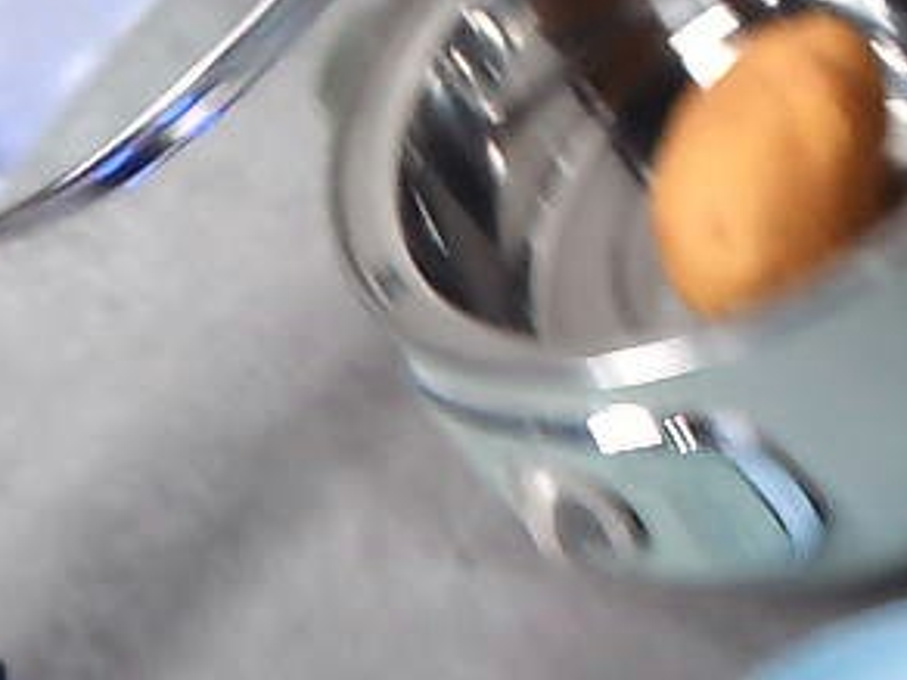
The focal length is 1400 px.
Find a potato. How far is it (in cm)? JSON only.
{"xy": [768, 187], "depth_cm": 38.1}
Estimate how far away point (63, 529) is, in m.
0.63
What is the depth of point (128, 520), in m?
0.61
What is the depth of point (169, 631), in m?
0.56
